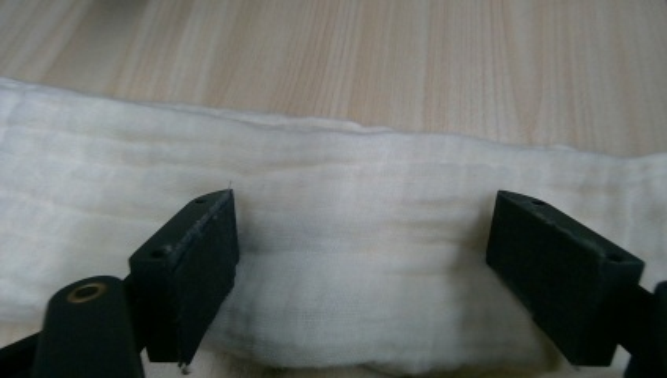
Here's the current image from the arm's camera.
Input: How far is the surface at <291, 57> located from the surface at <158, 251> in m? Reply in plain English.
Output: I get 0.099 m.
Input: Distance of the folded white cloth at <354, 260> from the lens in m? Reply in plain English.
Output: Approximately 0.089 m.
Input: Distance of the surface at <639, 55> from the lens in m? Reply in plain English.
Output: I'd estimate 0.140 m.
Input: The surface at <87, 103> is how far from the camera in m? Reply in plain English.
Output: Maybe 0.111 m.
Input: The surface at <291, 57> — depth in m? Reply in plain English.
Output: It's roughly 0.137 m from the lens.
